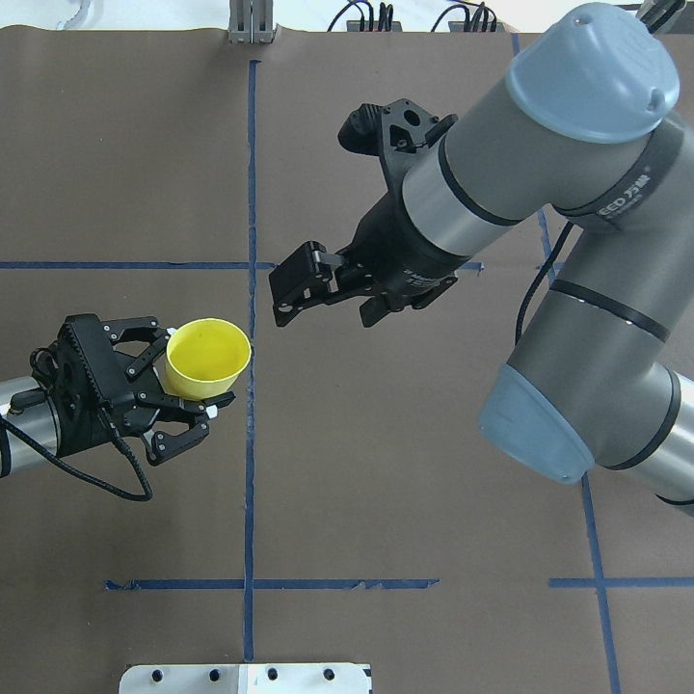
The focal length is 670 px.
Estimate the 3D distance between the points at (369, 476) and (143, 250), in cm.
41.6
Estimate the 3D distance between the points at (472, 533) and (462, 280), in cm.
32.6
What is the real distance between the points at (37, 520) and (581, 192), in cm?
66.4
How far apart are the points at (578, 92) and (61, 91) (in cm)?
83.8
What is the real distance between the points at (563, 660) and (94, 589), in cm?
51.9
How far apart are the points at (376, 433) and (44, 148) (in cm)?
60.9
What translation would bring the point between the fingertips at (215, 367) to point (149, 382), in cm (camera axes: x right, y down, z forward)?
-5.6, 1.2, -5.6
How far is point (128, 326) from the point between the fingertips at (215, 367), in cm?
9.7
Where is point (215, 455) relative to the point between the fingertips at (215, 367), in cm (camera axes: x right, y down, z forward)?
-1.0, 10.9, 13.0
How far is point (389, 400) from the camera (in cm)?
83.2
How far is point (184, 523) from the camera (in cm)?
78.1
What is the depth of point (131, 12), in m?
1.19
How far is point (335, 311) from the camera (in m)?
0.88
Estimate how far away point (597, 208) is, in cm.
40.4
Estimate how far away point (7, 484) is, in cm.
79.3
